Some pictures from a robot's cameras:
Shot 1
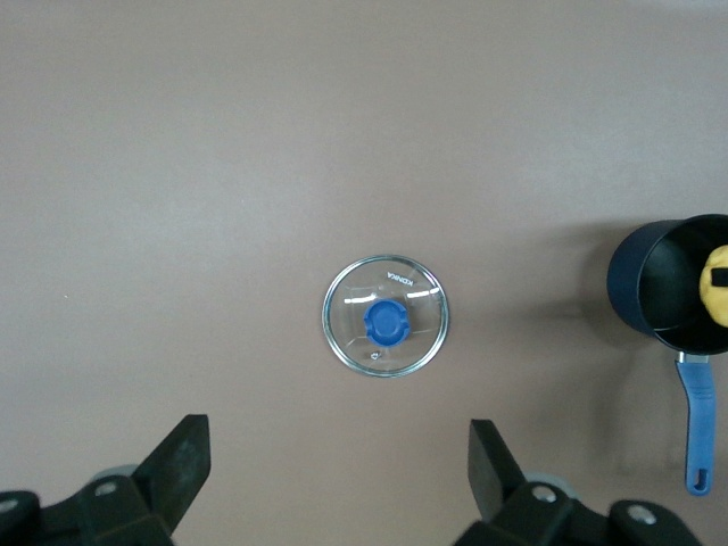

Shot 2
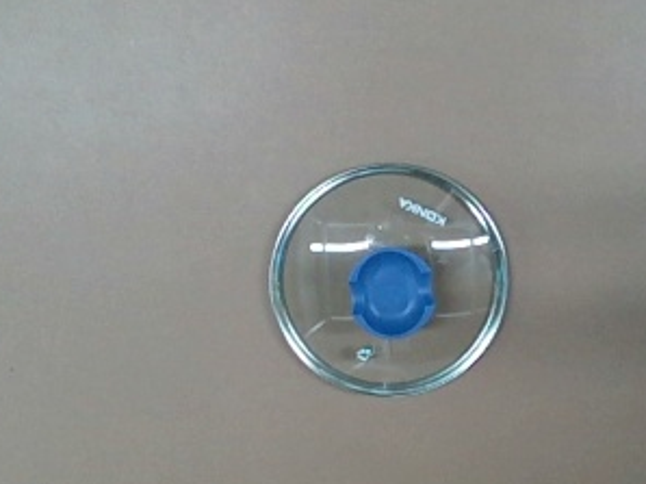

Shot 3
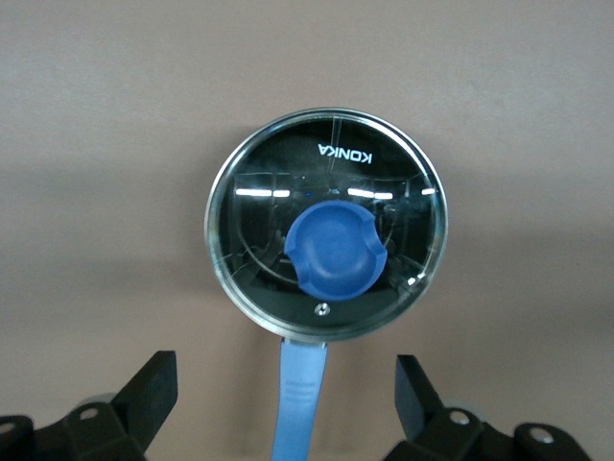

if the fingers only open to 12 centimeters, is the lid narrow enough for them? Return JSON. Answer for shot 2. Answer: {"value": false}
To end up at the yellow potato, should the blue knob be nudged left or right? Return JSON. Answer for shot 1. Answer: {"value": "right"}
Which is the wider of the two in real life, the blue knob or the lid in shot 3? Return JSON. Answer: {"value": "lid"}
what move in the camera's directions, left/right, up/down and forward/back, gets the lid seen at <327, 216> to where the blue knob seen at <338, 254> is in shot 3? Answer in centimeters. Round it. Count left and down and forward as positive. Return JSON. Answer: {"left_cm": -1, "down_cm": 2, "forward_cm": 1}
